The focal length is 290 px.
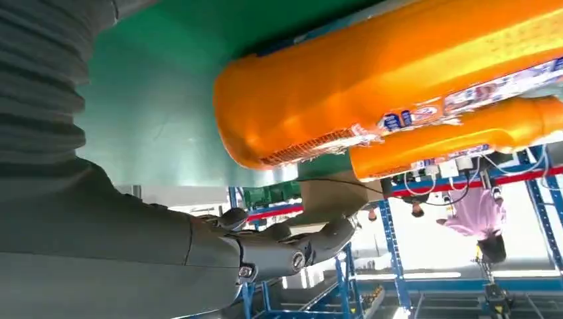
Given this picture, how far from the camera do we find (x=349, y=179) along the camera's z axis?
0.827 m

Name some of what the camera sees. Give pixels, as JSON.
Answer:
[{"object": "green table", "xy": [159, 113]}]
